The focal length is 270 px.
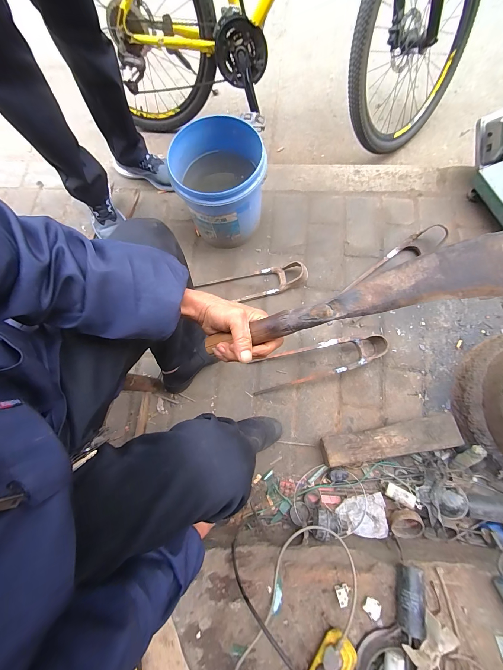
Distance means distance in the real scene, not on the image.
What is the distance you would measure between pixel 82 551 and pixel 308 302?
2.556 ft

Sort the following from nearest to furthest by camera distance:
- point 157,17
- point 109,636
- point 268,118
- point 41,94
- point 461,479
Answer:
point 109,636 → point 41,94 → point 461,479 → point 157,17 → point 268,118

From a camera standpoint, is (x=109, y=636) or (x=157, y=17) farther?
(x=157, y=17)

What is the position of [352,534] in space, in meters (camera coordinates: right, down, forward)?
(0.265, 0.525, 0.712)

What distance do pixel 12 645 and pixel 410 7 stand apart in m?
1.659

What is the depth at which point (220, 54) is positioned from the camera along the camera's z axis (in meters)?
1.006

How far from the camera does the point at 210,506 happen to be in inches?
12.11

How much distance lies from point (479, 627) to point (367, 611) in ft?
0.764

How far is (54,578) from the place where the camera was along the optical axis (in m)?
0.222

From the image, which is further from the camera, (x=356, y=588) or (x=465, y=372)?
(x=465, y=372)

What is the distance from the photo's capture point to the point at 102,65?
2.263 ft

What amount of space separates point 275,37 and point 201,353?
5.870 ft

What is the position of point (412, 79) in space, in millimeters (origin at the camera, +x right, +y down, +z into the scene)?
(635, -1013, 1069)

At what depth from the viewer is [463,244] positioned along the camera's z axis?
27.4cm

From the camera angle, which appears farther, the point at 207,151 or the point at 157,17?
the point at 157,17

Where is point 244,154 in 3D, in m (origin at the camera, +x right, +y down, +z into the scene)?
(-0.020, -0.545, 0.814)

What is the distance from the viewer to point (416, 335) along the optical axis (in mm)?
864

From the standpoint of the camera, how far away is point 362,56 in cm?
84.4

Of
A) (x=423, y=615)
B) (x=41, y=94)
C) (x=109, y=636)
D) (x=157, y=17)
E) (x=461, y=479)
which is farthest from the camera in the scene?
(x=157, y=17)

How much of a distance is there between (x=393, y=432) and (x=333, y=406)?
0.169 m

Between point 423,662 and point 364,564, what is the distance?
15.5cm

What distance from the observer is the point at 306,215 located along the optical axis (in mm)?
970

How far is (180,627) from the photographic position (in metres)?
0.566
